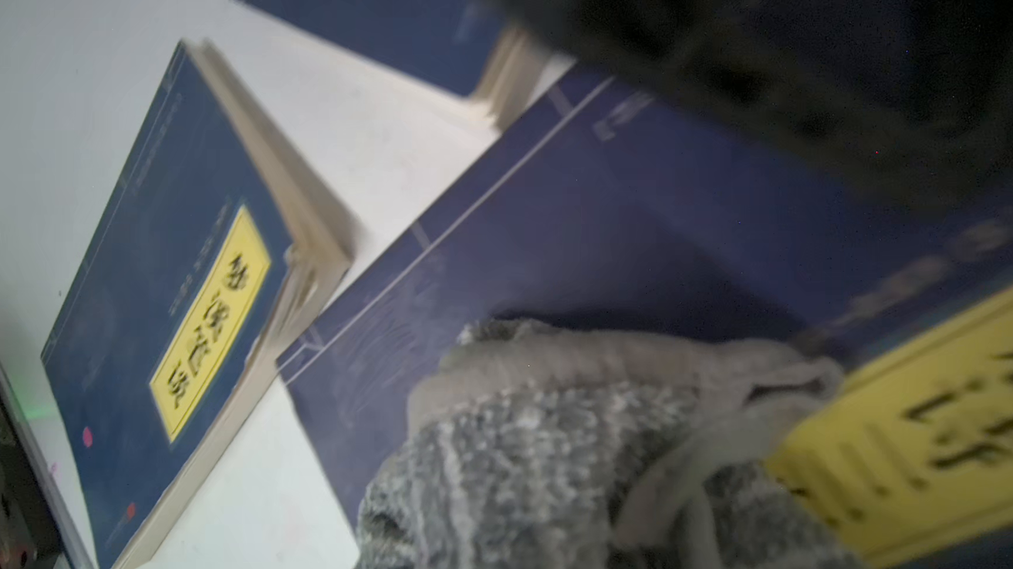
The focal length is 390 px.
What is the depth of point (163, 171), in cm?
17.3
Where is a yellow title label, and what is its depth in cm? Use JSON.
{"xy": [198, 348], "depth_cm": 15.9}
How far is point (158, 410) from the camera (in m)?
0.17
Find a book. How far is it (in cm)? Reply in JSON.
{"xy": [214, 264], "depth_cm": 15.4}
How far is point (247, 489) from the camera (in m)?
0.16
